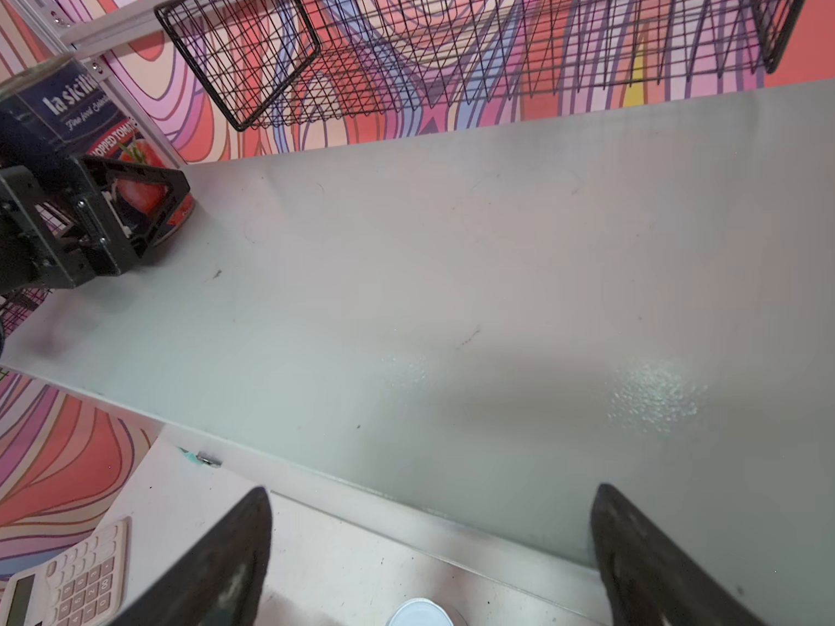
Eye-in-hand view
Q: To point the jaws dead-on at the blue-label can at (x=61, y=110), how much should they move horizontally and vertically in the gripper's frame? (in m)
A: left by 0.214 metres / up by 0.081 metres
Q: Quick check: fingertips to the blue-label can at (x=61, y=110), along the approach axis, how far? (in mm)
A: 184 millimetres
